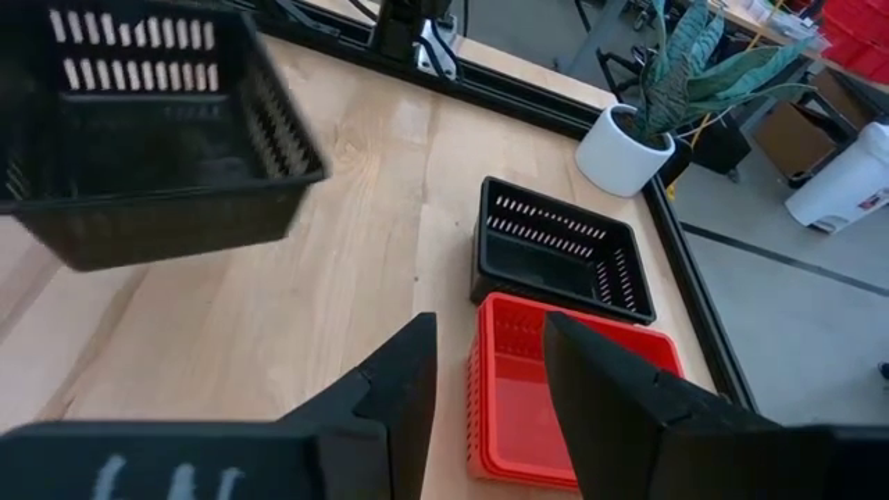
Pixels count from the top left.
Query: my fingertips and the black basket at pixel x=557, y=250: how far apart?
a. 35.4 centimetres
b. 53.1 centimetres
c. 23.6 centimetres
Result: a.
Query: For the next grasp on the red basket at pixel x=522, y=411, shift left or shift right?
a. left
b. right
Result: b.
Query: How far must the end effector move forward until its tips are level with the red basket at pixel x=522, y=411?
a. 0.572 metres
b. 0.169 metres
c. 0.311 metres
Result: b.
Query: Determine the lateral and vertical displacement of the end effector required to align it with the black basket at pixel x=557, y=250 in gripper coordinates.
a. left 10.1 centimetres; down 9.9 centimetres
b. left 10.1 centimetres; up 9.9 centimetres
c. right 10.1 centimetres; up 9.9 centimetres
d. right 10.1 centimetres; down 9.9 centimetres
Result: d.
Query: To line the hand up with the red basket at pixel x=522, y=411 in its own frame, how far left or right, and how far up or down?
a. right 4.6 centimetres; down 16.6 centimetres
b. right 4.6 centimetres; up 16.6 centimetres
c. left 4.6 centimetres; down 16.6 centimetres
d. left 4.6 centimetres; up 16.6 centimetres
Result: a.
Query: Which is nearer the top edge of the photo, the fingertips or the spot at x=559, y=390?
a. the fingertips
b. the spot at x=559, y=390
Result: a.
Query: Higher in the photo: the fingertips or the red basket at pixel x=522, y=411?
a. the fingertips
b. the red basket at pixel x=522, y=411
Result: a.
